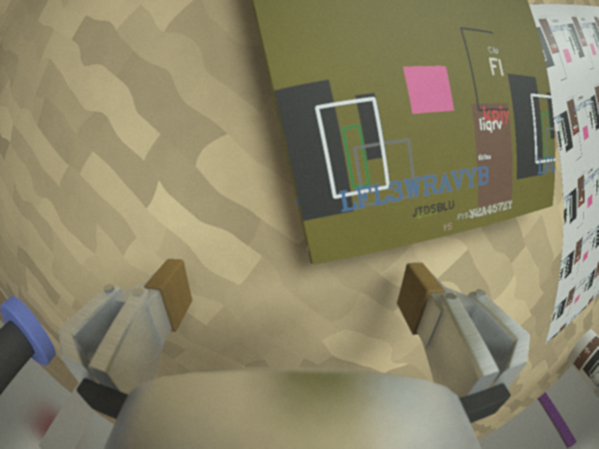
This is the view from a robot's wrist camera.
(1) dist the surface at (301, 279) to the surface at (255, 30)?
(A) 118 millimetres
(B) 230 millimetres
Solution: (A)
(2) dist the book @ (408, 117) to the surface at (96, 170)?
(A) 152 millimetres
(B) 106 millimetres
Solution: (A)
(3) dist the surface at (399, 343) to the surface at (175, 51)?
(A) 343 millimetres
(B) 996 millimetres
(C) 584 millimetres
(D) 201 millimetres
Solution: (D)
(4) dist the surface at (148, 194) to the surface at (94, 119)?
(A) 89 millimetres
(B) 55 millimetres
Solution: (B)
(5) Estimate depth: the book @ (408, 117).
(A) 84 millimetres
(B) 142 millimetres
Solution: (A)
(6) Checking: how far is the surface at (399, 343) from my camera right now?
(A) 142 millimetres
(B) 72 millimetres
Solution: (A)
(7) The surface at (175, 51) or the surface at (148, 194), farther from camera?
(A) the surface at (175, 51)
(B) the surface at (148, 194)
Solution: (B)
